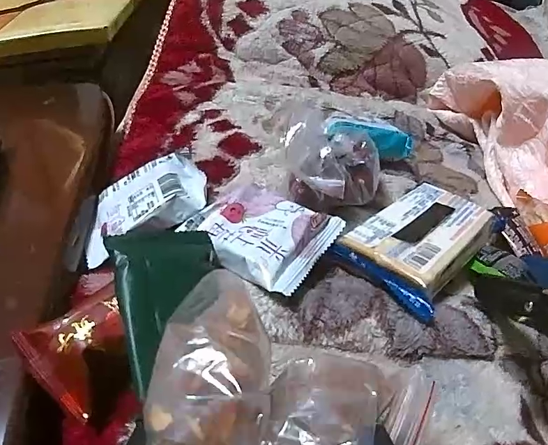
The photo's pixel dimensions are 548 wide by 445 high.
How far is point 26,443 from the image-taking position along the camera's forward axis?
142 millimetres

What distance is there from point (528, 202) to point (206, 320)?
0.894 ft

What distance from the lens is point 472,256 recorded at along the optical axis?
9.24 inches

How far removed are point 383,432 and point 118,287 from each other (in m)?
0.122

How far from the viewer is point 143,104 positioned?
367 mm

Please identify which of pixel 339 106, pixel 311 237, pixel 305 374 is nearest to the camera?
pixel 305 374

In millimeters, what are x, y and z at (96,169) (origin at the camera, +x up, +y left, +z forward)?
(41, 119, 274)

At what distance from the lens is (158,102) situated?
1.195 feet

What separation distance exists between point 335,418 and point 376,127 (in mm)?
249

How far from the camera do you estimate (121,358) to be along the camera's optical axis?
0.545 ft

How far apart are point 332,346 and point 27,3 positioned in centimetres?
68.7

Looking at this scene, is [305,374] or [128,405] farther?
[128,405]

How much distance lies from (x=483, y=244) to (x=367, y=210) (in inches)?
3.10

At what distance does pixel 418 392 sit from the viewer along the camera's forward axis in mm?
139

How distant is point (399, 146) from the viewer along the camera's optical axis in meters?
0.318

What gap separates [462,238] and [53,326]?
0.706 ft

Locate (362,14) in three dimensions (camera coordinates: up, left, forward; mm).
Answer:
(247, -102, 452)

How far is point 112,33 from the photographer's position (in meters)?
0.470

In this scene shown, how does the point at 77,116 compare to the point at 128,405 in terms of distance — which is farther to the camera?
the point at 77,116

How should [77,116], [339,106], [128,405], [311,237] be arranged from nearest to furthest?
[128,405], [311,237], [77,116], [339,106]

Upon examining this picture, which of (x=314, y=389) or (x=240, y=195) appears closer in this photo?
(x=314, y=389)

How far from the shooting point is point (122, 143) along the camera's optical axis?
1.059ft

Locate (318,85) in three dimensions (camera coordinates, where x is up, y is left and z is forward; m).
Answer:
(0.150, -0.047, 0.447)
